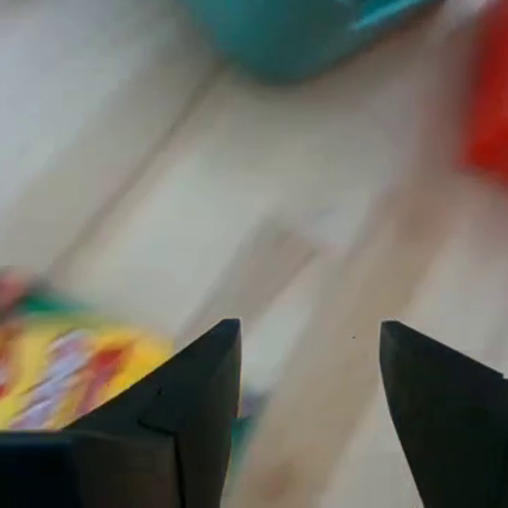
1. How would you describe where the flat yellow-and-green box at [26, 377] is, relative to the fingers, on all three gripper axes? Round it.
10 centimetres to the left, 4 centimetres down, 4 centimetres forward
